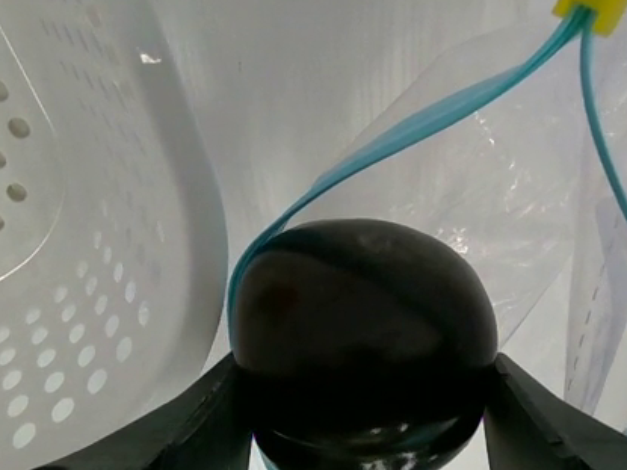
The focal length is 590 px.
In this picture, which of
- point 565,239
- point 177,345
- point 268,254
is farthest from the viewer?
point 565,239

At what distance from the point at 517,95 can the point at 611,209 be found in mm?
102

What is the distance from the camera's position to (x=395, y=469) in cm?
11.5

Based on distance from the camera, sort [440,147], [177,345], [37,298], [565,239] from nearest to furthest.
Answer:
[177,345] → [37,298] → [440,147] → [565,239]

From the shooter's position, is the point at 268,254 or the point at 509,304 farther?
the point at 509,304

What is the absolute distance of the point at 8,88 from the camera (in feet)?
0.638

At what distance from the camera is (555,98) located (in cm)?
28.2

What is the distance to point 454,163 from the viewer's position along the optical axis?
10.91 inches

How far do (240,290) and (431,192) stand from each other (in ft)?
0.555

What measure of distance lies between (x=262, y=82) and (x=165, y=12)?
39mm

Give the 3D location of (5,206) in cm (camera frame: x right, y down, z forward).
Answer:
(-9.9, -0.9, 20.4)

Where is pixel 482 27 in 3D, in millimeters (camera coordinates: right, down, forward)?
(73, -89, 254)

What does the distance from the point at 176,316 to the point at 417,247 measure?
66mm

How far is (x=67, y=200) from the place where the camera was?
212 millimetres

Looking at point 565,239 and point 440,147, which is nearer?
point 440,147

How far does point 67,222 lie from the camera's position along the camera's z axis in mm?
214

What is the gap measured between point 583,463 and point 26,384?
0.162 m

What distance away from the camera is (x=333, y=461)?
0.115 meters

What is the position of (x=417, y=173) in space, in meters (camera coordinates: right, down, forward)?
(0.049, -0.029, 0.274)

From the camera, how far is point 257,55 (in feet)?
0.731

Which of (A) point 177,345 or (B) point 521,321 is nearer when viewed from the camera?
(A) point 177,345

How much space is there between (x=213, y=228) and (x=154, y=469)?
0.076 metres

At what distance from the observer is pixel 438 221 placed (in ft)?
0.933
